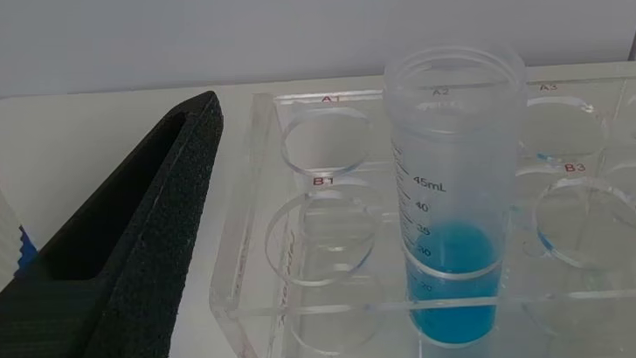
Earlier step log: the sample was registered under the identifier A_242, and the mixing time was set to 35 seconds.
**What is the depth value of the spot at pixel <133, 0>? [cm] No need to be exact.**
~29 centimeters

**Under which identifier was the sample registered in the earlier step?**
The sample was registered under the identifier A_242.

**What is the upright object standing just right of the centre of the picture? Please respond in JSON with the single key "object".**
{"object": "centrifuge tube"}

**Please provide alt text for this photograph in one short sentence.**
An open plastic tube containing blue liquid stands in a clear rack beside a black gripper finger.

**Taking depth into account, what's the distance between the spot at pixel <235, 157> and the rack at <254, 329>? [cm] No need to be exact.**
~11 centimeters

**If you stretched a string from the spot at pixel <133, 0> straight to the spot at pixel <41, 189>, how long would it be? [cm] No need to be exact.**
~10 centimeters

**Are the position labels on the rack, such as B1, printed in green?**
No, they are printed in red.

